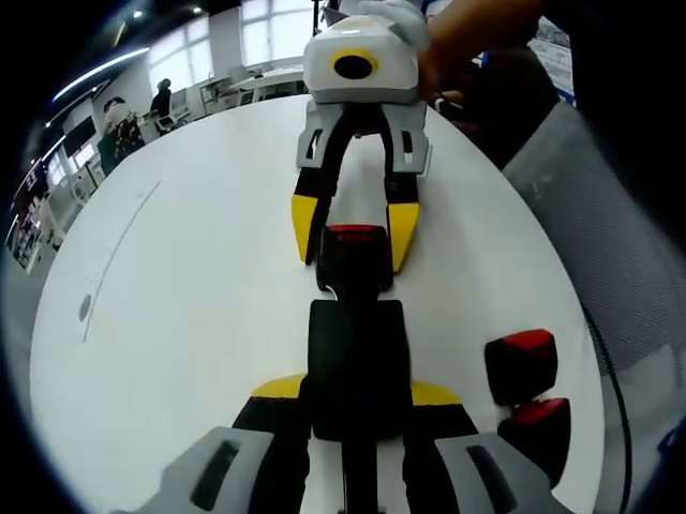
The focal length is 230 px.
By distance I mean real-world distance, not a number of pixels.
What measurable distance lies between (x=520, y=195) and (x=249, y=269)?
36.1 centimetres

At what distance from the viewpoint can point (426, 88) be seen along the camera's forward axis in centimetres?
12.5

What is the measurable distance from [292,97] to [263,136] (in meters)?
0.341

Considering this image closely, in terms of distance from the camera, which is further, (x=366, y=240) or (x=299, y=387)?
(x=366, y=240)

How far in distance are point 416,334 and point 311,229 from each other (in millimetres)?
103

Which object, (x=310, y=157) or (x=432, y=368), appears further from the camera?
(x=310, y=157)

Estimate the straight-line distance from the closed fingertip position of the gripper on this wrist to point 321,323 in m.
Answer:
0.041

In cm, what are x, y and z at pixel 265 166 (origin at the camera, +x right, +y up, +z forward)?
(-11.8, 14.4, 26.0)

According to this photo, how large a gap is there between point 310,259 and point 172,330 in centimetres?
13.3

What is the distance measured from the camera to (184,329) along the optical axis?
13.9 cm

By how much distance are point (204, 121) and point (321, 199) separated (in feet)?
2.303

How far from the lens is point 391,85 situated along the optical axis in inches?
4.19

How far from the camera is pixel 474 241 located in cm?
19.2

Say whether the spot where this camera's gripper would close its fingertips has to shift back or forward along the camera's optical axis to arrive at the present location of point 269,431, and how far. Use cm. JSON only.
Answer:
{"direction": "back", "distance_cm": 5.6}

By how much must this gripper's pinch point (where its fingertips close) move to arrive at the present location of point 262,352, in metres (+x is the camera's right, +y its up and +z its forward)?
(-0.064, 0.007, 0.019)

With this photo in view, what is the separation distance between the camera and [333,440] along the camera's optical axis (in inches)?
3.48

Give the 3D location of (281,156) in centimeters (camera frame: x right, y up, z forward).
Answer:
(-10.1, 16.4, 27.3)

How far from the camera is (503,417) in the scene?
108mm

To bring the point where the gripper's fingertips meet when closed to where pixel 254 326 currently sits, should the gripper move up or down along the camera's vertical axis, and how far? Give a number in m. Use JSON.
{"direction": "up", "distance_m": 0.023}

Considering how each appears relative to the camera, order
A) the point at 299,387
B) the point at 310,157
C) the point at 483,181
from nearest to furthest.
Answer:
the point at 299,387 → the point at 310,157 → the point at 483,181

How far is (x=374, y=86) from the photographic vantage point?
109mm

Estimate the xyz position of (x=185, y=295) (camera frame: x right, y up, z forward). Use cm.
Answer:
(-14.4, -1.7, 15.5)

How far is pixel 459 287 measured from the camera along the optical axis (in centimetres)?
16.4

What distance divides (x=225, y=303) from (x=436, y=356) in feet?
0.515

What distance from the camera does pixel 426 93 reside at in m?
0.129

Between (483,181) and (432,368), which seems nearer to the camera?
(432,368)

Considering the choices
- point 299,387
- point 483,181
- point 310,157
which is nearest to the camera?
point 299,387
